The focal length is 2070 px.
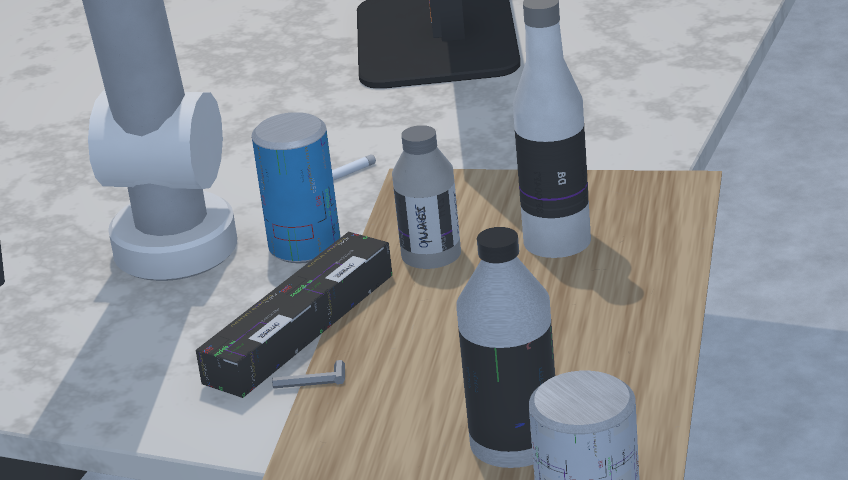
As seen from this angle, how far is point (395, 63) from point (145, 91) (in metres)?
0.461

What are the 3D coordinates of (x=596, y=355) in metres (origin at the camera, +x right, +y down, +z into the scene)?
(0.140, 0.094, 1.672)

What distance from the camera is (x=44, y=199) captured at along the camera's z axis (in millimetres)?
2000

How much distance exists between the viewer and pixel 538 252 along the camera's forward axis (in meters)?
1.815

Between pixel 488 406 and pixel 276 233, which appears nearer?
pixel 488 406

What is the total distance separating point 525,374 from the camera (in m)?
1.512

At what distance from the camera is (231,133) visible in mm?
2086

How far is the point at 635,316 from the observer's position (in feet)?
5.634

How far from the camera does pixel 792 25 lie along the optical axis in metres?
4.106

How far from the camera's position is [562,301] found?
1748 millimetres

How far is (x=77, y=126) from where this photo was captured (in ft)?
6.996

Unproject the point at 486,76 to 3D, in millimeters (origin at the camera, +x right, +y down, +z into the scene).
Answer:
(65, -169, 2139)

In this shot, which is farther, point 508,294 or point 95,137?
point 95,137

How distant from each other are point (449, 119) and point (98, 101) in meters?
0.403

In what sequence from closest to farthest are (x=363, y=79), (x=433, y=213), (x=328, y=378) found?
1. (x=328, y=378)
2. (x=433, y=213)
3. (x=363, y=79)

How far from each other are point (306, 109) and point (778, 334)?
1.264 metres

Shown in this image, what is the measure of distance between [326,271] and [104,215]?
0.303 metres

